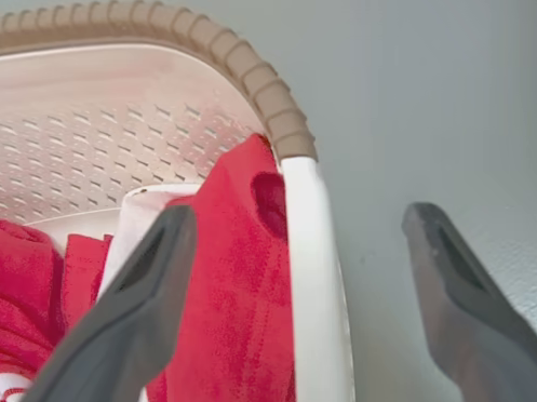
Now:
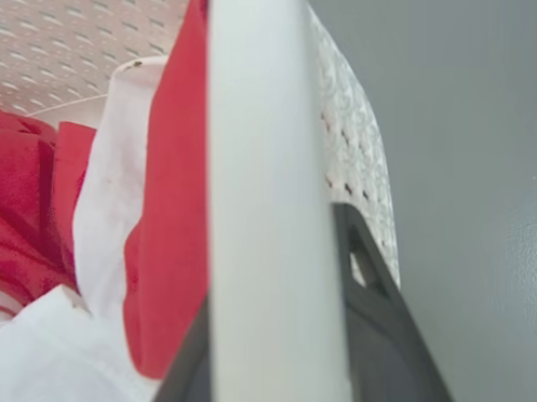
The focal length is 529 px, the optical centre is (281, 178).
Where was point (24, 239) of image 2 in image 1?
[41, 332]
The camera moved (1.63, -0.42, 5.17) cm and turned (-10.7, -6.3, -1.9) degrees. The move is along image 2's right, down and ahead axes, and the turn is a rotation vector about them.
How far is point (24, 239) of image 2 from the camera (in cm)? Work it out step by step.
In image 1: (41, 332)
Lens distortion: small
With the camera's turn undone = (41, 332) rotated by (10.7, 6.3, 1.9) degrees = (112, 219)
Shift in x = 112 - 24 = 88 px
Pixels from centre = 112 - 281 = -169 px
Depth = (focal length * move right - pixels from centre * move ahead) / shift = (529 * 1.63 - (-169) * 5.17) / 88 = (862.27 - (-873.73)) / 88 = 1736 / 88 = 19.7 cm
